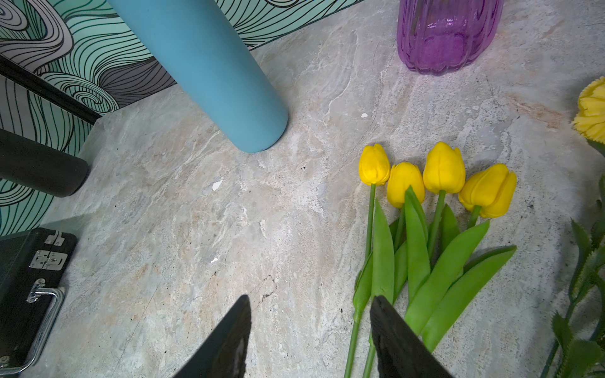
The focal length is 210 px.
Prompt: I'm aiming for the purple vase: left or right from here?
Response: Pretty sure it's right.

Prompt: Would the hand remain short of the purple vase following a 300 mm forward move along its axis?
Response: no

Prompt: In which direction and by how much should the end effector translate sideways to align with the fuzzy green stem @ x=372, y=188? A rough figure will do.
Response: For the fuzzy green stem @ x=372, y=188: 69 mm to the right.

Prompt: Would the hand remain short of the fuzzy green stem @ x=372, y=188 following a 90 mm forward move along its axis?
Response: yes

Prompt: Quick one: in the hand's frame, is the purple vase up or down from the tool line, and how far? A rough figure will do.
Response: Moving 127 mm up aligns it.

